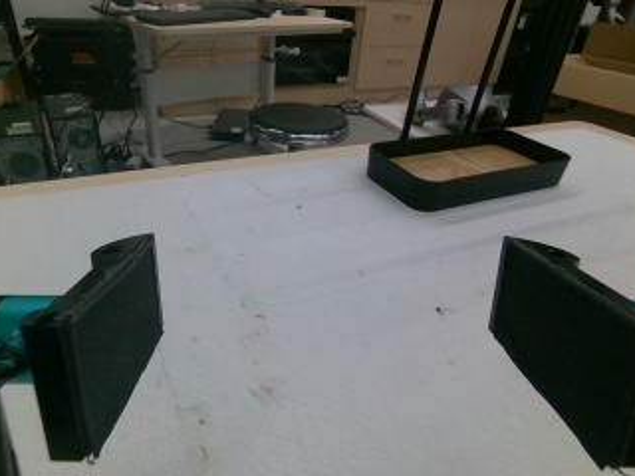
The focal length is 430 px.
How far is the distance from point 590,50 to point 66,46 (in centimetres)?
253.3

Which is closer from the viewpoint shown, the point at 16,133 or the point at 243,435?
the point at 243,435

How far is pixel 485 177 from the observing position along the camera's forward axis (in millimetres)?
406

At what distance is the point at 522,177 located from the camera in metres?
0.43

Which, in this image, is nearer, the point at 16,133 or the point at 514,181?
the point at 514,181

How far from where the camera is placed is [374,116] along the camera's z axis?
9.227 feet

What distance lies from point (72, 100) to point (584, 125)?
1.65m

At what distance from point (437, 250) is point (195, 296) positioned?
18.6 centimetres

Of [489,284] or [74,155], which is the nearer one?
[489,284]

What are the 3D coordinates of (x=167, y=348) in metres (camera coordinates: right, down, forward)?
(-0.080, 0.059, 0.224)

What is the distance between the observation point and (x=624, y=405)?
0.07 metres

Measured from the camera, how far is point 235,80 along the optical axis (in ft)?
6.32

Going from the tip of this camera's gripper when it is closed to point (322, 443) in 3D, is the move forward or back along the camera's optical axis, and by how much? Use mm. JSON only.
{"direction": "forward", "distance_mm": 77}

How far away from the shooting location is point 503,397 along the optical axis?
224mm

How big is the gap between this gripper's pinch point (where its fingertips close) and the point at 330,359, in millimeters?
132

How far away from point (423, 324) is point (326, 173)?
220mm

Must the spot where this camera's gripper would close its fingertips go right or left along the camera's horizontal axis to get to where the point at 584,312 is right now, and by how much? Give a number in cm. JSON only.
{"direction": "right", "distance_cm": 4.4}

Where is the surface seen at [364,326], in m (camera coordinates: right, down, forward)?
(0.027, 0.052, 0.257)

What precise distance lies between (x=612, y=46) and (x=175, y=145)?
78.41 inches

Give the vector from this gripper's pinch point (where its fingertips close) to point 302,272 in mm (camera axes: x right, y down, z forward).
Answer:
(-12, 17, 183)

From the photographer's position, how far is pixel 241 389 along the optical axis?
0.21 metres

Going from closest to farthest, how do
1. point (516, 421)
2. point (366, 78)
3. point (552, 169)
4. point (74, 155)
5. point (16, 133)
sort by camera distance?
point (516, 421)
point (552, 169)
point (16, 133)
point (74, 155)
point (366, 78)

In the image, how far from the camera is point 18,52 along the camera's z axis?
2146 millimetres

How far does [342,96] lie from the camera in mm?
2940

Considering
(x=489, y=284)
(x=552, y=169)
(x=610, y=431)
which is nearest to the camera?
(x=610, y=431)

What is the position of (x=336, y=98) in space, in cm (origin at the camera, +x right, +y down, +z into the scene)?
(12.2, -94.9, 293.1)

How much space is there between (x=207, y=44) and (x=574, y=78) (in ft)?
5.54
